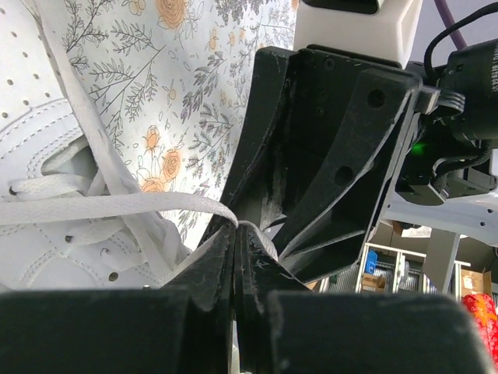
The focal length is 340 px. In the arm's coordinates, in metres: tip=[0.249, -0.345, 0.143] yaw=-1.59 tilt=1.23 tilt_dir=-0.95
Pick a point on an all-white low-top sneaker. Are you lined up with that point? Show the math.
All-white low-top sneaker: at (30, 202)
Where the gripper would land if lowered straight down: (39, 196)
Gap right in the image ≈ -0.053 m
Gap up in the image ≈ 0.022 m
Image right, in the arm's axes = (cos(yaw), sin(yaw)) = (cos(-1.59), sin(-1.59)) = (-0.019, -1.000)
Image up, in the arm's axes = (-sin(yaw), cos(yaw)) = (1.000, -0.019)
Move = gap right × image right + gap up × image up = -0.053 × (-0.019, -1.000) + 0.022 × (1.000, -0.019) = (0.023, 0.053) m
Target = tip + move = (0.249, -0.345) + (0.023, 0.053) = (0.272, -0.292) m
Length of the move = √(0.023² + 0.053²) = 0.058 m
Lined up (within 0.02 m)? 0.058 ≥ 0.02, so no
